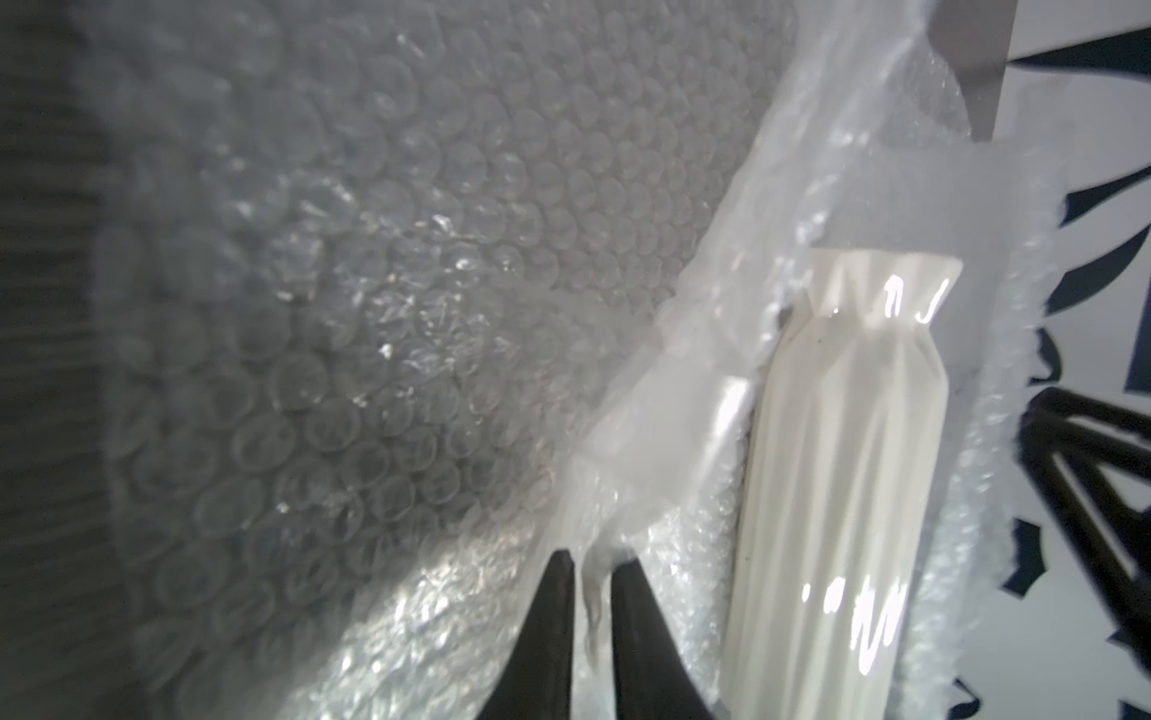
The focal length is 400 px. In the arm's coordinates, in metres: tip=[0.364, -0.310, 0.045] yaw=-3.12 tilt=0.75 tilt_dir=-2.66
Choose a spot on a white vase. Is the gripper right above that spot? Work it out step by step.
White vase: pixel (841, 467)
Going straight down, the gripper lands at: (534, 528)
Gap right in the picture ≈ 0.082 m
Gap up in the picture ≈ 0.009 m
Picture right, in the arm's axes = (cos(yaw), sin(yaw)) = (cos(-3.12), sin(-3.12)) = (-1.000, -0.022)
Picture up, in the arm's axes = (-sin(yaw), cos(yaw)) = (0.022, -1.000)
Move = gap right × picture right + gap up × picture up = 0.082 × (-1.000, -0.022) + 0.009 × (0.022, -1.000) = (-0.082, -0.011) m
Target = tip + move = (0.364, -0.310) + (-0.082, -0.011) = (0.282, -0.321) m
Length of the move = √((-0.082)² + (-0.011)²) = 0.083 m
Lined up (within 0.02 m)? 0.083 ≥ 0.02, so no
